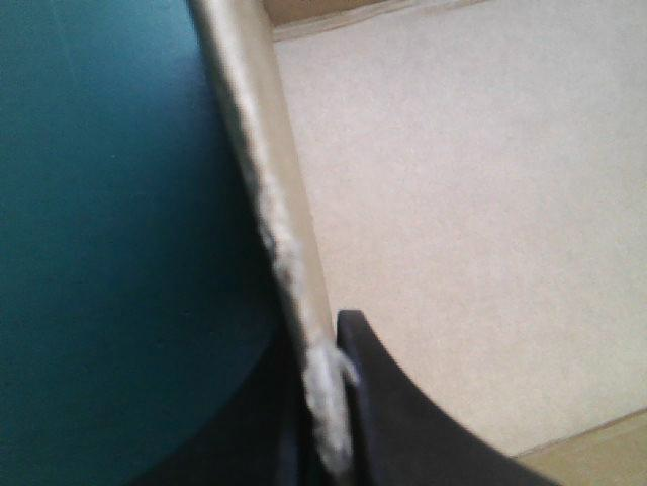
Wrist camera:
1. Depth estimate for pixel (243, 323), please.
approximately 6.4 inches
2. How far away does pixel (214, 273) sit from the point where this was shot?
approximately 6.2 inches
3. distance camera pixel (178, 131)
approximately 5.9 inches
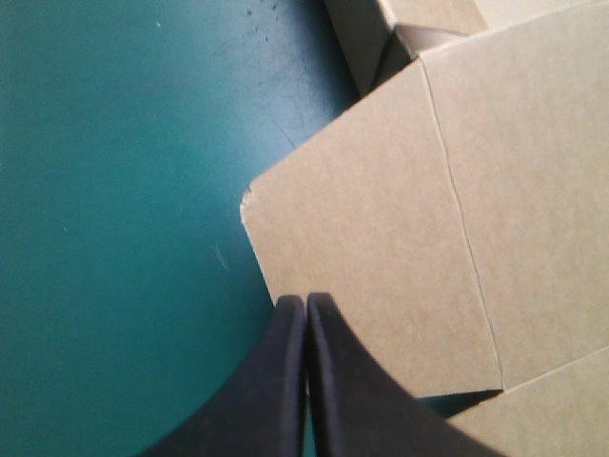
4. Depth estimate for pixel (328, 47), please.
approximately 12.0 inches
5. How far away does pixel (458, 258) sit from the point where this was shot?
approximately 6.4 inches
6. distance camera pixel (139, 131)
approximately 11.7 inches
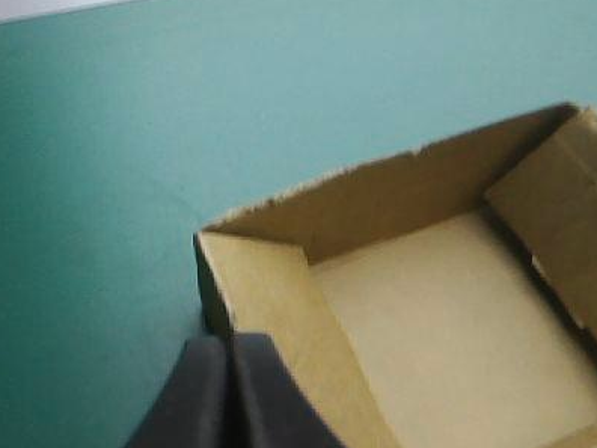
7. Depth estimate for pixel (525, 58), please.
approximately 26.5 inches
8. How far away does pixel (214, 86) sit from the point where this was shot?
approximately 25.2 inches
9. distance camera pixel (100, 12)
approximately 26.8 inches
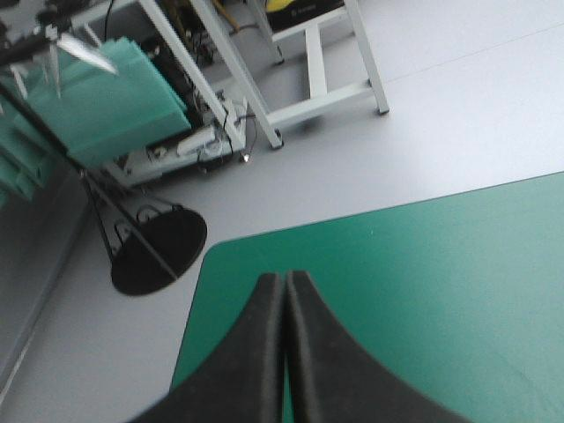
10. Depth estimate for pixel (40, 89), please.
approximately 68.5 inches
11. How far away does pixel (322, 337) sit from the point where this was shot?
approximately 3.3 inches
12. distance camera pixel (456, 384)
approximately 17.1 inches
